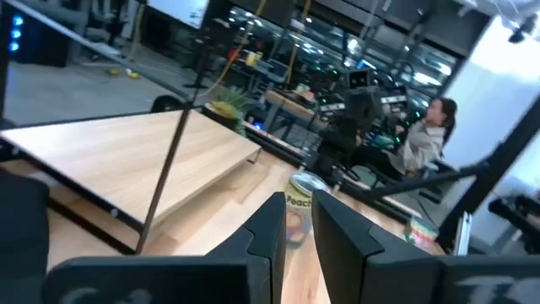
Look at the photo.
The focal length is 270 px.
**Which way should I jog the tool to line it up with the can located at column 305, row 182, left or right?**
Right

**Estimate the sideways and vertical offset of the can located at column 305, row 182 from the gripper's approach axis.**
Right by 3.7 centimeters, then down by 12.4 centimeters

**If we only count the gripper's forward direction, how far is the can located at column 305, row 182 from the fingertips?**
27.4 centimeters

